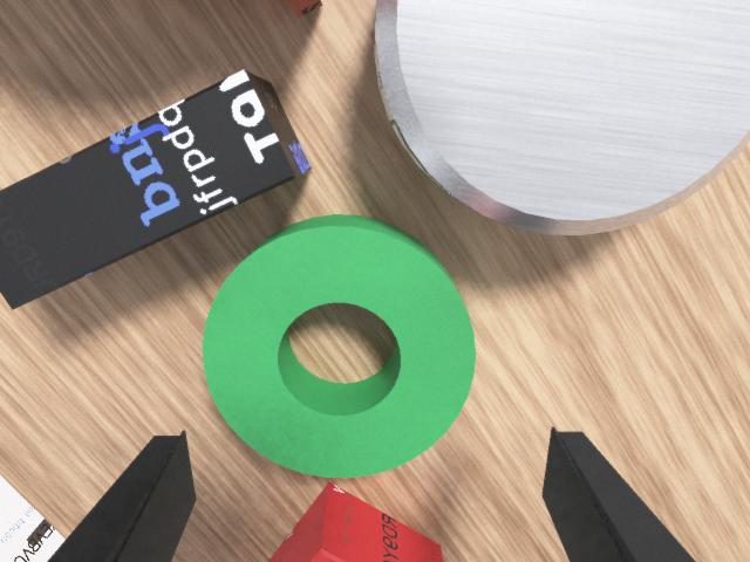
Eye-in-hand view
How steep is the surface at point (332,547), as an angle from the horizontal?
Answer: 89 degrees.
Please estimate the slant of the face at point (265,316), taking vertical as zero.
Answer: 90 degrees.
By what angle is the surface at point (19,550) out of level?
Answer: 90 degrees.
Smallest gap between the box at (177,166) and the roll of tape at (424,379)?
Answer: 1.1 cm.
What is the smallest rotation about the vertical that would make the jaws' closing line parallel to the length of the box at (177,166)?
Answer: 24 degrees.
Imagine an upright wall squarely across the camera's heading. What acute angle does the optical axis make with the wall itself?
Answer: 16 degrees.
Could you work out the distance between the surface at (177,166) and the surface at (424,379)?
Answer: 7.9 cm.
